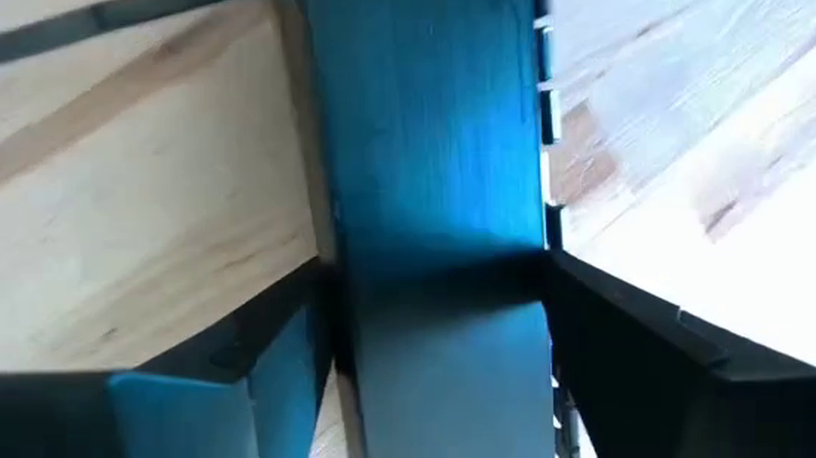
Operator: hmm, the long black strip at pixel (91, 21)... left of my hand or right?
Robot: left
Operator: Let me know the depth of the long black strip at pixel (91, 21). [centimetres]
Robot: 12.3 cm
